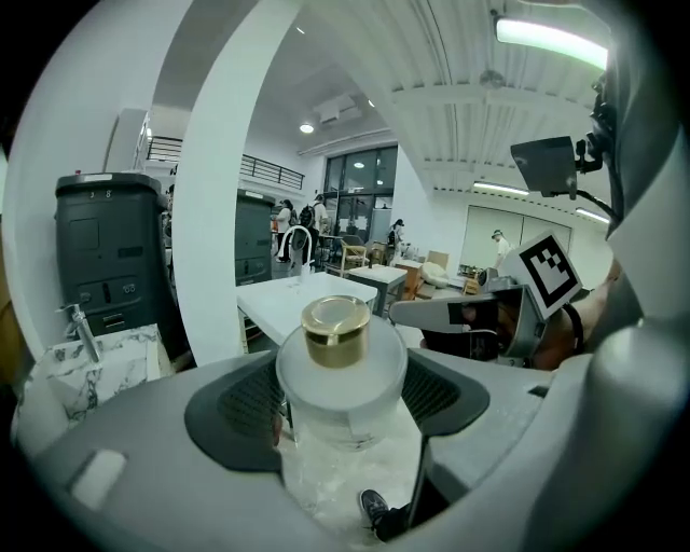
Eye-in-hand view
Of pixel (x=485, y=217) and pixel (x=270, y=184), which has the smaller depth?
pixel (x=485, y=217)
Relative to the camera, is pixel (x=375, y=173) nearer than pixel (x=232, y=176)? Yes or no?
no
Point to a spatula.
This image doesn't seem to have a spatula in it.
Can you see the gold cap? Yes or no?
yes
